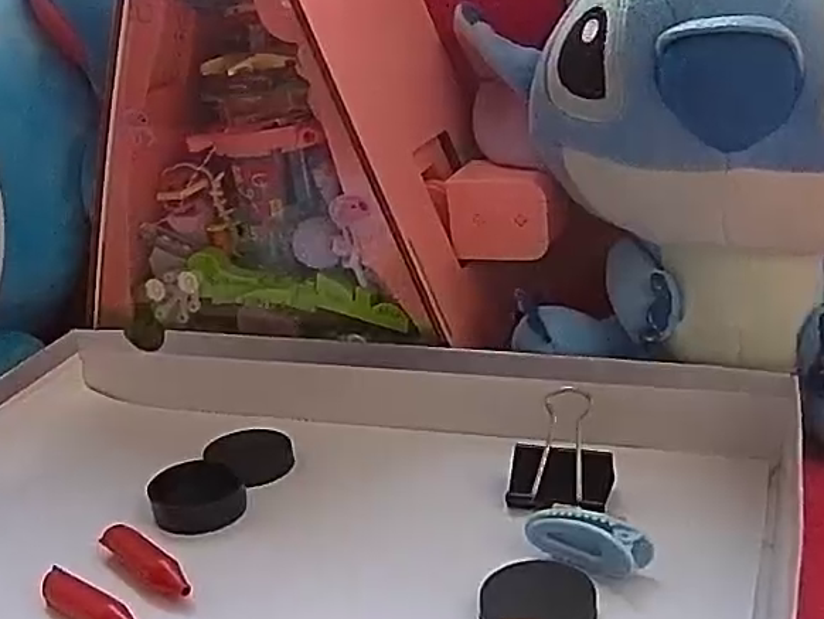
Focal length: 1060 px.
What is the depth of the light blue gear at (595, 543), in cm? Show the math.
Actual size ≈ 3.8 cm
Opposite edges: (531, 517), (649, 566)
Apparent size = √((649 - 531)² + (566 - 517)²) = 128 px
Depth = focal length × actual size / apparent size = 1060 × 3.8 / 128 = 31.5 cm
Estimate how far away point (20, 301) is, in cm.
43.1
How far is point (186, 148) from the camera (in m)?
0.413
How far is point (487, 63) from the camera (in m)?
0.418
